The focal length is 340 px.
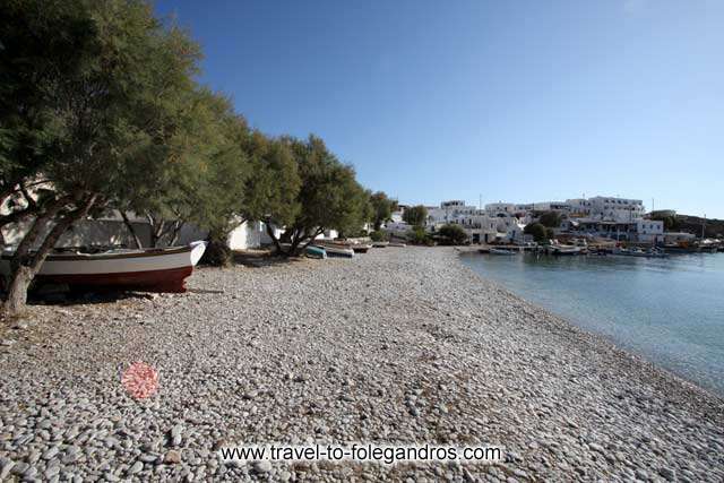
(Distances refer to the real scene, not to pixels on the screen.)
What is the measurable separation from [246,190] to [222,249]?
375 cm

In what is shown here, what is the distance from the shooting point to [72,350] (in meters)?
5.92

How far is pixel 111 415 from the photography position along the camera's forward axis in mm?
4109

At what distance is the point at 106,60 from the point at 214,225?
29.7 feet

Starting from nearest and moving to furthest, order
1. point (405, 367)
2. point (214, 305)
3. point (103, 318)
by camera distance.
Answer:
point (405, 367)
point (103, 318)
point (214, 305)

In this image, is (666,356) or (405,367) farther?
(666,356)

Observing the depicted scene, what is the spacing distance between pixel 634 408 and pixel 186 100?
1060cm

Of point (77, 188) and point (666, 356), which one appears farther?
point (666, 356)

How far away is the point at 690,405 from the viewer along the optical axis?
7094 mm

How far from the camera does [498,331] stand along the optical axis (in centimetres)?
1012

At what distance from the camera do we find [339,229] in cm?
2262

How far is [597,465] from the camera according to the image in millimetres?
4297

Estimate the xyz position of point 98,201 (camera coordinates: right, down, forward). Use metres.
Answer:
(-6.28, -0.95, 8.16)

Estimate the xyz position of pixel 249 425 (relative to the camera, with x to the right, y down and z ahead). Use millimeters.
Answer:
(-1363, 2232, 4133)

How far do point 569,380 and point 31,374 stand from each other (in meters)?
9.41

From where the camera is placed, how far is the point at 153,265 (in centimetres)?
980

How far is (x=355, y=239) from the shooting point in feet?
148

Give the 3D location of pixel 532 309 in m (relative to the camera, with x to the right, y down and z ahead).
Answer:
(7.31, 2.91, 14.65)

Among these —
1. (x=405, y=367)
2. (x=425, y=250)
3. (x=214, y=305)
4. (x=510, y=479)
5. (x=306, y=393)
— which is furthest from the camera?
(x=425, y=250)

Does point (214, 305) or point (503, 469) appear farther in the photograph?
point (214, 305)

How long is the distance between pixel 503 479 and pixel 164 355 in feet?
18.2

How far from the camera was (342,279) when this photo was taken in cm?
1681

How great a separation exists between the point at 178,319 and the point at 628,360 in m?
11.9
